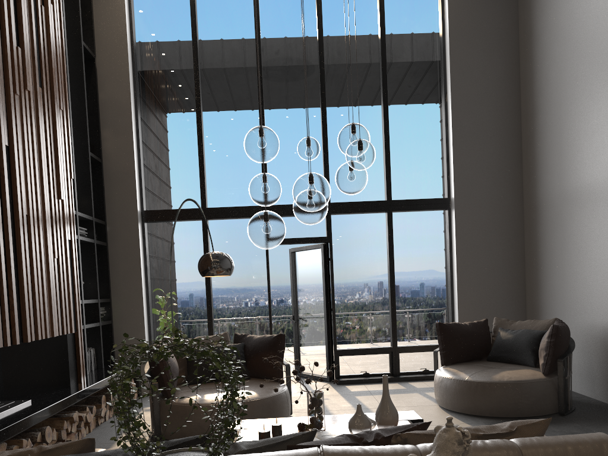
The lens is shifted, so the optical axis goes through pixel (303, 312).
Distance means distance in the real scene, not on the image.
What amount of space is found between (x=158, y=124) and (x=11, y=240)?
364 centimetres

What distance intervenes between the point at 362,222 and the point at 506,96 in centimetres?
255

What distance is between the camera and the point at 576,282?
5907 mm

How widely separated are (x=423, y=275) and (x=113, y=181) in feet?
14.5

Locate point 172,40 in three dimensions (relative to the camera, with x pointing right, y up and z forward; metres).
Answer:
(-1.81, 3.74, 7.14)

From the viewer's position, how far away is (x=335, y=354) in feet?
23.9

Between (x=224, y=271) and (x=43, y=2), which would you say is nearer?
(x=224, y=271)

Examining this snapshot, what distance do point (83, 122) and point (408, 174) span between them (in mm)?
4314

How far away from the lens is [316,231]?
24.0 feet

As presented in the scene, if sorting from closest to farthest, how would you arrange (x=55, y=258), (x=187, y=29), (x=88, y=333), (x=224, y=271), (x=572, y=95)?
(x=224, y=271), (x=55, y=258), (x=572, y=95), (x=88, y=333), (x=187, y=29)

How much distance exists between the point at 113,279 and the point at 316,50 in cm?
421

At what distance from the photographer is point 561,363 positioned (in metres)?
5.00

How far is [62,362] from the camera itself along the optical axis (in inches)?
205

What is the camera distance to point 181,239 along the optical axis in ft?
23.8

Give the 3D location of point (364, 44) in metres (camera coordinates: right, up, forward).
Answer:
(0.84, 3.73, 7.22)

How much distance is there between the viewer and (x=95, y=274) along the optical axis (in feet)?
21.3

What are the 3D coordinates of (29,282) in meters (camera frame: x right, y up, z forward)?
(-2.36, 0.26, 4.46)

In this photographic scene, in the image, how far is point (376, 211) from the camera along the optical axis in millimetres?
7226

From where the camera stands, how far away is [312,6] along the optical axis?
7.17 meters

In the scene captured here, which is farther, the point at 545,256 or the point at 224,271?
the point at 545,256

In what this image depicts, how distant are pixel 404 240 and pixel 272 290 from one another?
1756 centimetres

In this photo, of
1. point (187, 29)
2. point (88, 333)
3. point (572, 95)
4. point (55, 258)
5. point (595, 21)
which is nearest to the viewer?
point (55, 258)
